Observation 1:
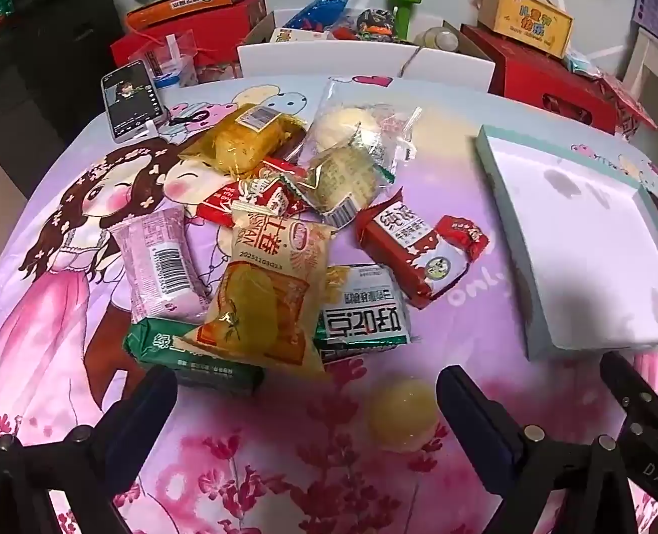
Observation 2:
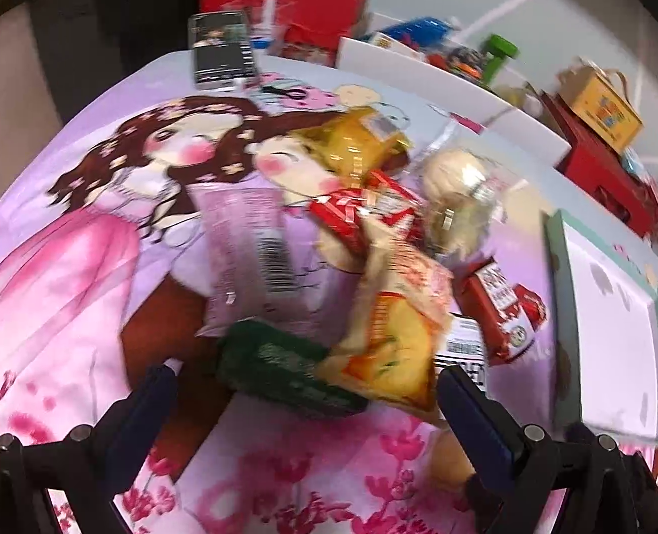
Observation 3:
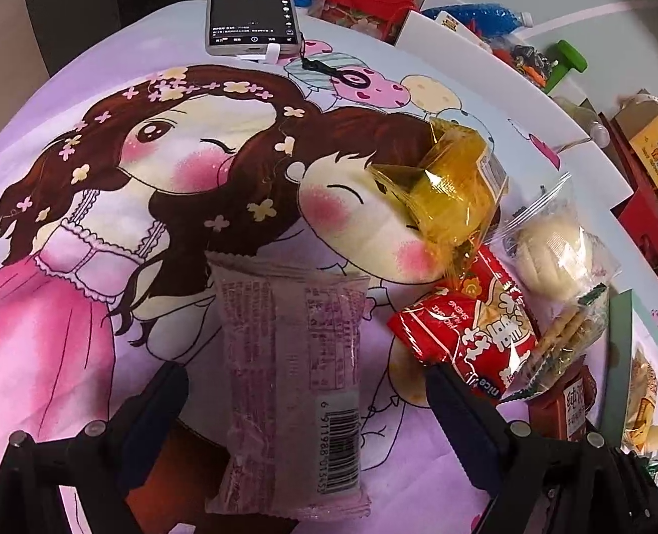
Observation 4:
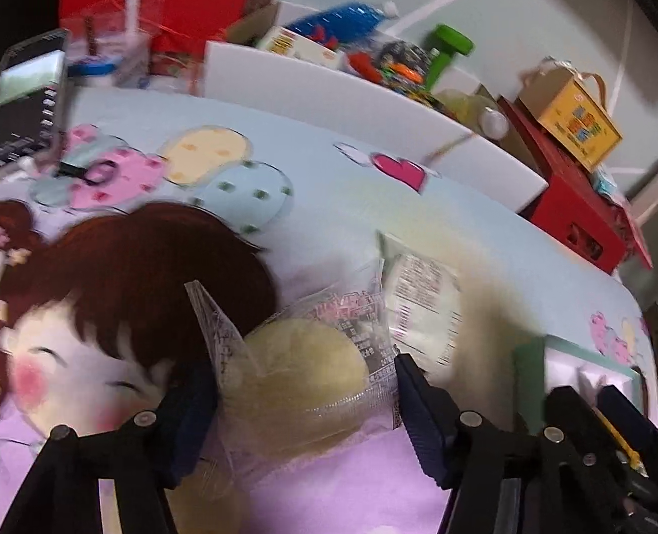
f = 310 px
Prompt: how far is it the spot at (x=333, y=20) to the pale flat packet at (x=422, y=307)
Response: about 45.4cm

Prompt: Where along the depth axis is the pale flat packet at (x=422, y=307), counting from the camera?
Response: about 16.3cm

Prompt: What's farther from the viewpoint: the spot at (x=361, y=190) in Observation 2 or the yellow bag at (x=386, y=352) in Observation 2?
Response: the spot at (x=361, y=190) in Observation 2

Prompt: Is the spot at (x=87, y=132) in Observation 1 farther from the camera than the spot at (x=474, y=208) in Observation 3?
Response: yes

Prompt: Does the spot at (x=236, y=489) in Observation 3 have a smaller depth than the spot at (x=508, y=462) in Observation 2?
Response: no

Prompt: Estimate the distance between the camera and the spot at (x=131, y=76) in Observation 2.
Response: about 28.5cm

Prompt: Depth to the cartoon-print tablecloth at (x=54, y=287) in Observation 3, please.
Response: about 10.2cm

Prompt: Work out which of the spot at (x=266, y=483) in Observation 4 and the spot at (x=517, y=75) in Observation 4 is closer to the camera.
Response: the spot at (x=266, y=483) in Observation 4

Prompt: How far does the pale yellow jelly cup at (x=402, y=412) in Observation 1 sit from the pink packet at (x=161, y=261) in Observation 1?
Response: about 17.3cm

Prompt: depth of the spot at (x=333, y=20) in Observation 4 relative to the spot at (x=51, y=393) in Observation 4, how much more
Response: about 27.9cm

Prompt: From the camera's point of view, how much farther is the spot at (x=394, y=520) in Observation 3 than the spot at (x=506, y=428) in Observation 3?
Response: about 3.9cm

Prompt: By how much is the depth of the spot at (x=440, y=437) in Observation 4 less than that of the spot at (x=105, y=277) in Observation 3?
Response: 4.4cm

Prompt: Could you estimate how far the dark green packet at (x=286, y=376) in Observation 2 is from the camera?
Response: about 13.0cm

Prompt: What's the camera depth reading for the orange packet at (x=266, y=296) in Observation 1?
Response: about 13.0cm

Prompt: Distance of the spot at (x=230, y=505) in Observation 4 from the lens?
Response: about 9.6cm

